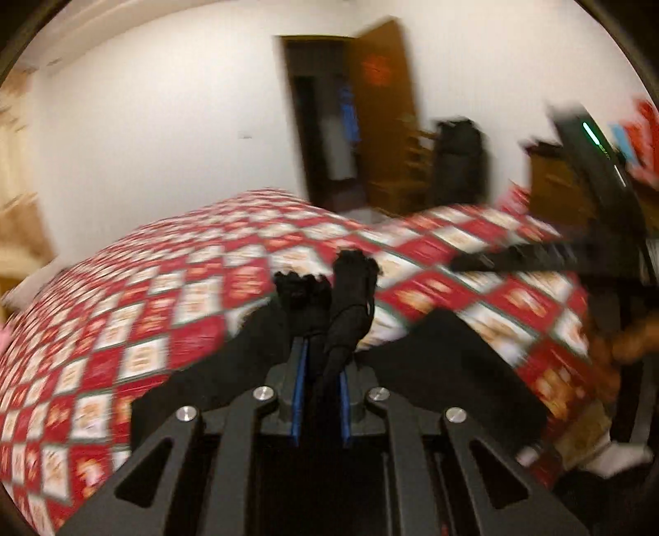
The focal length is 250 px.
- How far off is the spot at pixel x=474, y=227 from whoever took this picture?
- around 0.46 m
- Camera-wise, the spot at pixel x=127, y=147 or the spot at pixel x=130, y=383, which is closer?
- the spot at pixel x=130, y=383
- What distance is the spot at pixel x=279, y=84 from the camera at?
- around 1.88 m
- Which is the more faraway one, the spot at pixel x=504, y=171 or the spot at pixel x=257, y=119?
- the spot at pixel x=257, y=119
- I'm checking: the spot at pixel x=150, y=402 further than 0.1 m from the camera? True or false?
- true
